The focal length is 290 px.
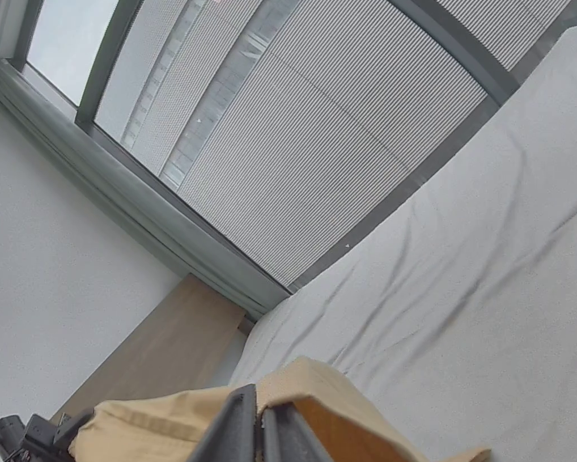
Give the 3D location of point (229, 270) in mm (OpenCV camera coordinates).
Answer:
(-306, 206, 1500)

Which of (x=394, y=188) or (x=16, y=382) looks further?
(x=394, y=188)

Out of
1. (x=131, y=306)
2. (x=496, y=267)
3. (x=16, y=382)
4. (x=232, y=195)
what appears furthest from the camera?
(x=232, y=195)

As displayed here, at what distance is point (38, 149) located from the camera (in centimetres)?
145.3

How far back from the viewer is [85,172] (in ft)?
4.63

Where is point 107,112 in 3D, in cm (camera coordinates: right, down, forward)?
(-107.5, -72.4, 150.2)

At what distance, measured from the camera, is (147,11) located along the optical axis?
1.20 m

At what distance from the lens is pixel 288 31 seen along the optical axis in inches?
44.65

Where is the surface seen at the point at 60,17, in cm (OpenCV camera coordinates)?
(-141.4, -138.5, 128.3)

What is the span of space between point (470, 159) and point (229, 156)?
106.4cm

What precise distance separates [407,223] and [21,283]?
62.02 inches

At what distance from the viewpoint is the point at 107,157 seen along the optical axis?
1.41 metres

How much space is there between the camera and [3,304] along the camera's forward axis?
849mm

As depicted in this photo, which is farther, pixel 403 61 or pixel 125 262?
pixel 125 262

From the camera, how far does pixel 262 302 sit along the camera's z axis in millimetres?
1549

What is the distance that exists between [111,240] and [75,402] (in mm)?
874

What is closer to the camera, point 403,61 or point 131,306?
point 403,61

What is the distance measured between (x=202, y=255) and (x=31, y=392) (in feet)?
3.25

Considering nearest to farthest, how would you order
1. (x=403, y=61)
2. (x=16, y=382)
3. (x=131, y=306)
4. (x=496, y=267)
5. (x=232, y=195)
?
1. (x=496, y=267)
2. (x=16, y=382)
3. (x=403, y=61)
4. (x=131, y=306)
5. (x=232, y=195)

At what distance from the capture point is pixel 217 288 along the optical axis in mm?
1565

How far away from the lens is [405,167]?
4.097 ft

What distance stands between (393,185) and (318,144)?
382mm

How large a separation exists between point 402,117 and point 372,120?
0.419ft
